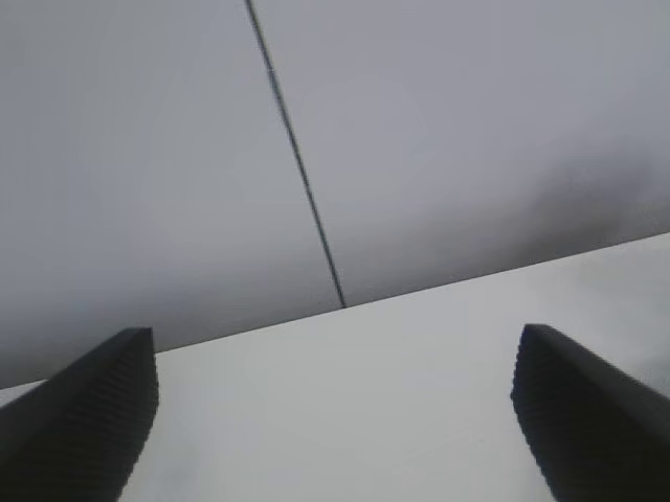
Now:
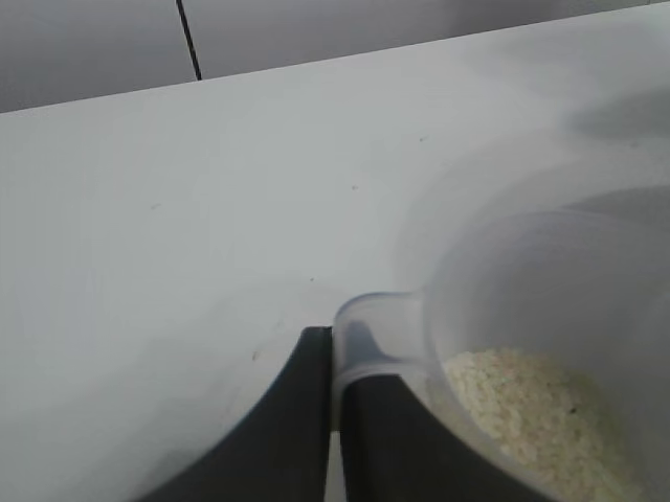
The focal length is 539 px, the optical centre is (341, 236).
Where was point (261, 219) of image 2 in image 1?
[401, 454]
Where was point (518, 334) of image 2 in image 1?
out of view
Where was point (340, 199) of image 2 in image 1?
[459, 437]
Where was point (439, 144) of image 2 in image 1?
hidden
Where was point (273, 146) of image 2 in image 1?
[402, 377]
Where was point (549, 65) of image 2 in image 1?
[622, 290]
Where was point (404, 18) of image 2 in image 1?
[495, 215]
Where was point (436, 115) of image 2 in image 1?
hidden
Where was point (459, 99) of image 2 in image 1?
hidden
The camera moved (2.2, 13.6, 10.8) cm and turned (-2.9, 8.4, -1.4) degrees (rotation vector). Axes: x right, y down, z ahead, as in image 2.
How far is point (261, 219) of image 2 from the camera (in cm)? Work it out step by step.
In image 1: (401, 454)
Lens distortion: small
Corrected for the turn = (401, 454) rotated by (2.9, -8.4, 1.4) degrees = (316, 422)
Disparity in y = 422 - 219 = 203 px
Pixels from centre = 422 - 236 = 186 px
Depth = (focal length * move down - pixels from centre * move ahead) / disparity = (539 * 13.6 - 186 * 10.8) / 203 = (7330.4 - 2008.8) / 203 = 5321.6 / 203 = 26.2 cm
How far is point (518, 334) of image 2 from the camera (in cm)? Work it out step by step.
In image 1: out of view, so can't triangulate
Depth ≈ 19.6 cm
